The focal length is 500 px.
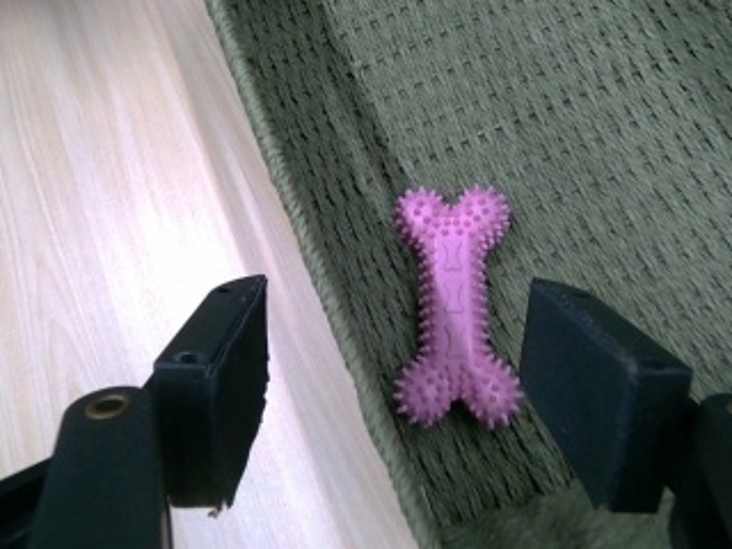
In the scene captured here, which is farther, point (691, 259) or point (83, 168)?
point (83, 168)

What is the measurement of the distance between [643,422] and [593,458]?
0.039ft

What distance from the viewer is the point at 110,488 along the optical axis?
52 mm

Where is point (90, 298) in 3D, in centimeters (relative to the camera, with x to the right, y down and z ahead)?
(-16.5, 1.4, 29.0)

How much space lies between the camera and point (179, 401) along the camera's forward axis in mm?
68

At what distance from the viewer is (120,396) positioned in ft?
0.221

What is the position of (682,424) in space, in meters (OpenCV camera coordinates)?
(0.044, 0.021, 0.071)

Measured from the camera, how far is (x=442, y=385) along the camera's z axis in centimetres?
22.5

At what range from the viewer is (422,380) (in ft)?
0.742

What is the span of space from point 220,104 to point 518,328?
0.225m

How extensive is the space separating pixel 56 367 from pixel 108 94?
180mm

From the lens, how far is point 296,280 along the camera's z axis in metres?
0.280

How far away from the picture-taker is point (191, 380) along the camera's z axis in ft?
0.222

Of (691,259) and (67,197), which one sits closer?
(691,259)

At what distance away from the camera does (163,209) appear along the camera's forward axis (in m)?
0.299

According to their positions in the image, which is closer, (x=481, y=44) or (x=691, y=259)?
(x=691, y=259)

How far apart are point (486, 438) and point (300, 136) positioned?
0.197 m
